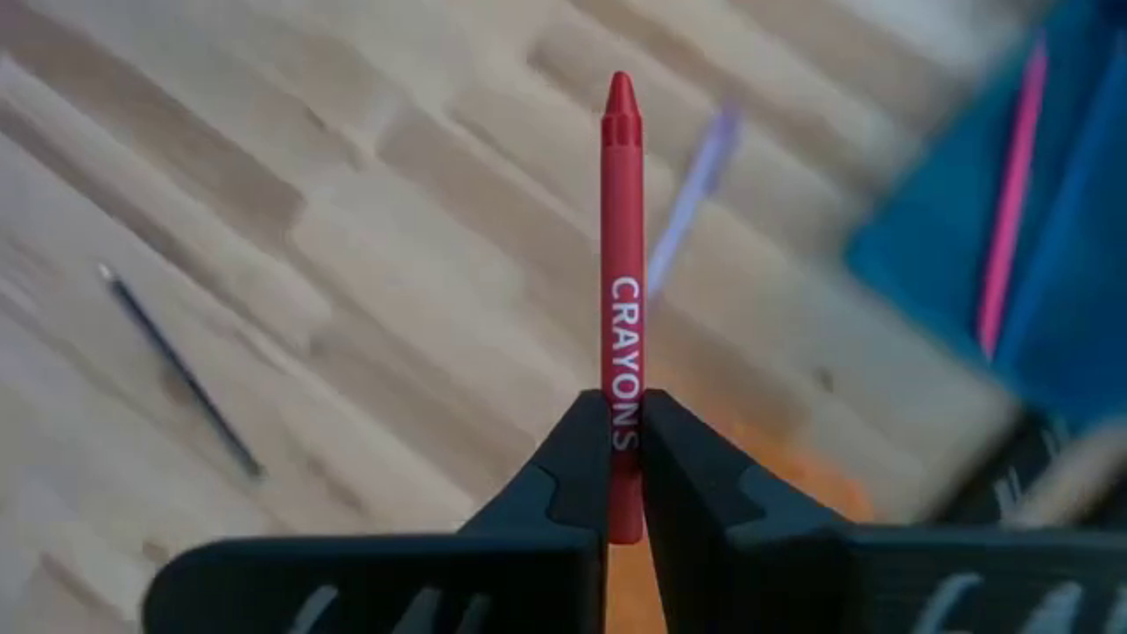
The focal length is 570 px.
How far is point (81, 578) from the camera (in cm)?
38.4
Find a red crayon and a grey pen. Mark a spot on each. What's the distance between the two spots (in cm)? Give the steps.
Red crayon: at (624, 236), depth ≈ 9.7 cm
Grey pen: at (118, 289), depth ≈ 36.6 cm
Offset across the image ≈ 30.4 cm
Depth offset = 36.6 - 9.7 = 26.9 cm
Distance = sqrt(offset across the image^2 + depth offset^2) = sqrt(30.4^2 + 26.9^2) = 40.6 cm
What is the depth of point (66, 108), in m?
0.362
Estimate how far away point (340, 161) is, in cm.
34.0
